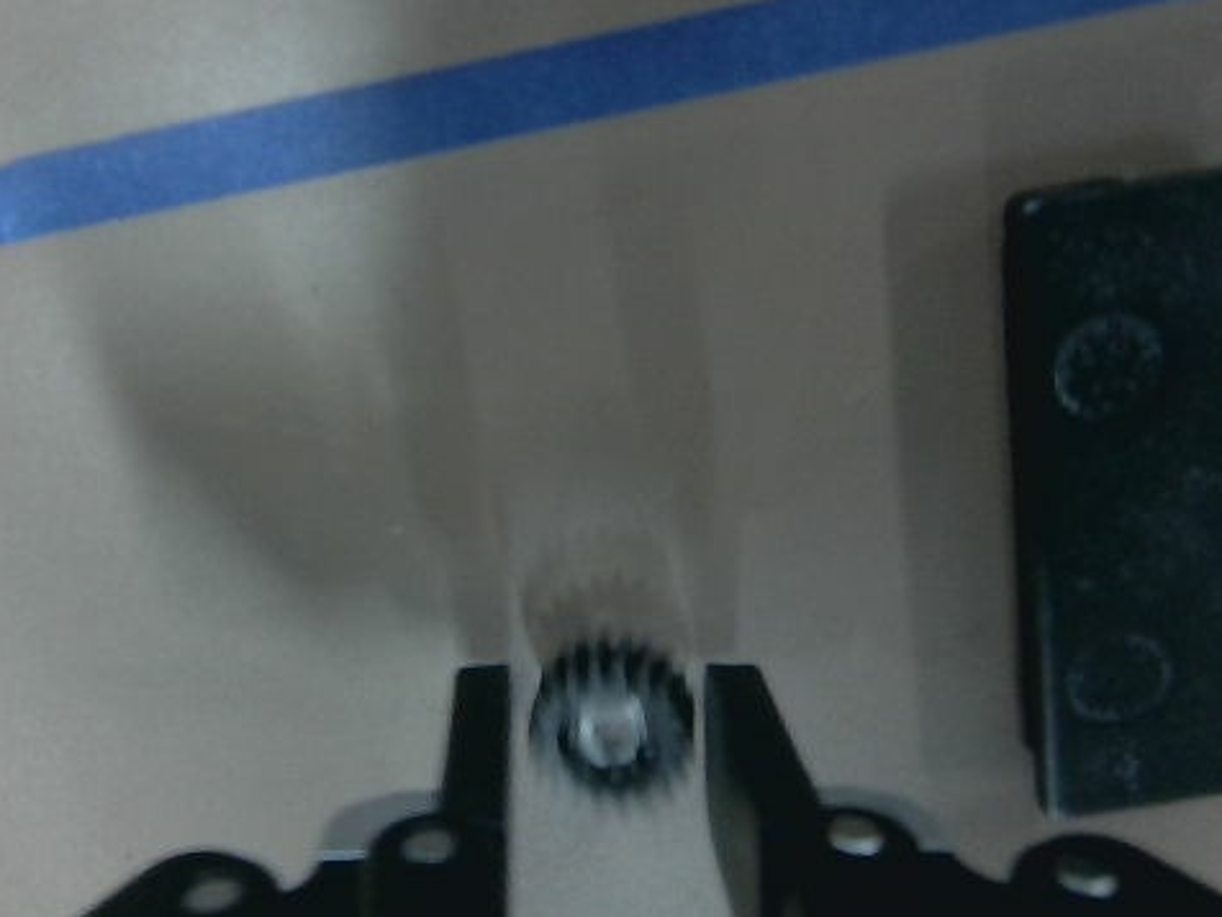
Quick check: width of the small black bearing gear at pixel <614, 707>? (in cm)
Probably around 2.1 cm.
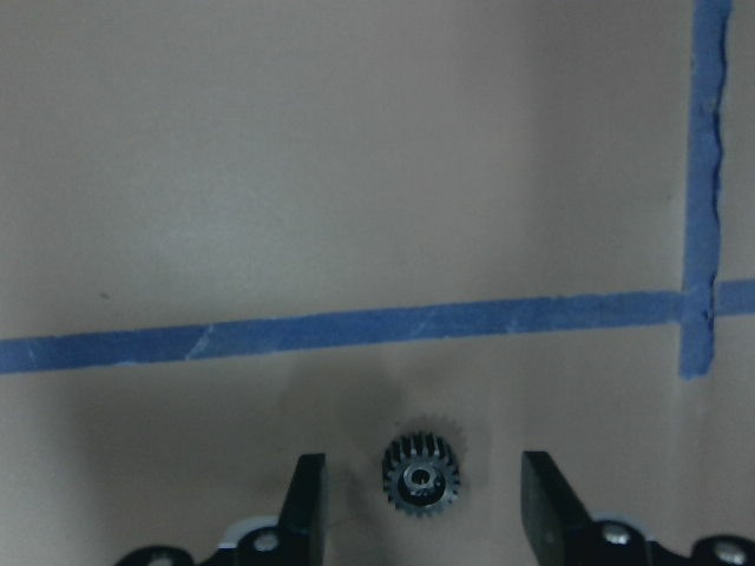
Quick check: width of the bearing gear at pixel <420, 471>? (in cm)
Probably around 2.2 cm.
